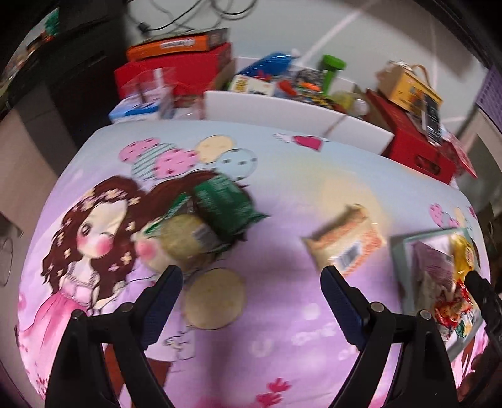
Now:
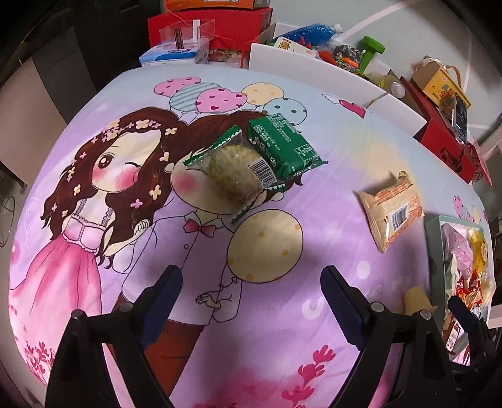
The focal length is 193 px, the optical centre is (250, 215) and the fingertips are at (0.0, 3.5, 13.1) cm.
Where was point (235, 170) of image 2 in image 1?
[182, 239]
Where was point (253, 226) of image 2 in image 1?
[202, 284]
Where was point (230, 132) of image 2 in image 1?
[180, 199]
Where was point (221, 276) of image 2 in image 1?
[181, 324]
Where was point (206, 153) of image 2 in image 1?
[162, 221]
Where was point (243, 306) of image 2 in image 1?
[200, 348]
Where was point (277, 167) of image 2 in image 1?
[219, 229]
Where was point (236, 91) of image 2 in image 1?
[189, 150]
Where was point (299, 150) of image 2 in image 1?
[239, 210]
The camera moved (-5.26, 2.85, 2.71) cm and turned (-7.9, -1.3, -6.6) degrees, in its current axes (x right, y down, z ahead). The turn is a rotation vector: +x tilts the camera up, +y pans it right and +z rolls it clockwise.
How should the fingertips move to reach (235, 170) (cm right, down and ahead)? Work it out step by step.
Same point in image 1: (182, 239)
Lens distortion: too large to triangulate
Estimated depth ≈ 16.0 cm
Right of the camera = (x - centre x) × depth / focal length = (235 - 250) × 16.0 / 193 = -1.2 cm
Down from the camera = (y - centre y) × depth / focal length = (170 - 215) × 16.0 / 193 = -3.7 cm
From the fingertips = (right, down, depth) - fingertips = (-1.2, -3.7, 16.0) - (0.0, 3.5, 13.1) = (-1.2, -7.2, 2.9) cm
Between the fingers? no
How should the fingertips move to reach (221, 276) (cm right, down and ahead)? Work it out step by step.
Same point in image 1: (181, 324)
Lens distortion: too large to triangulate
Estimated depth ≈ 14.6 cm
Right of the camera ≈ -2.2 cm
Down from the camera ≈ 4.8 cm
From the fingertips = (right, down, depth) - fingertips = (-2.2, 4.8, 14.6) - (0.0, 3.5, 13.1) = (-2.2, 1.3, 1.5) cm
Between the fingers? maybe
